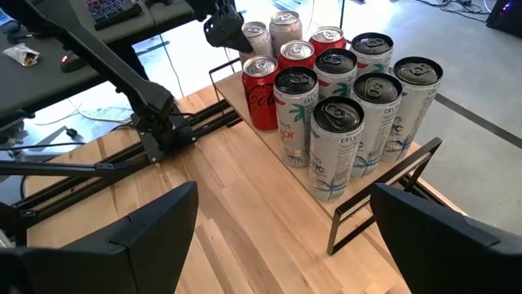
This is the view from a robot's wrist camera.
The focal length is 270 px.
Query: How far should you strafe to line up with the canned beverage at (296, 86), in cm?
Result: For the canned beverage at (296, 86): 2.6cm to the right.
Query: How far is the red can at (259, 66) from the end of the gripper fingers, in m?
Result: Close to 0.335m.
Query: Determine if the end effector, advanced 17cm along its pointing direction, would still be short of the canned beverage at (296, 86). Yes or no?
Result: Yes
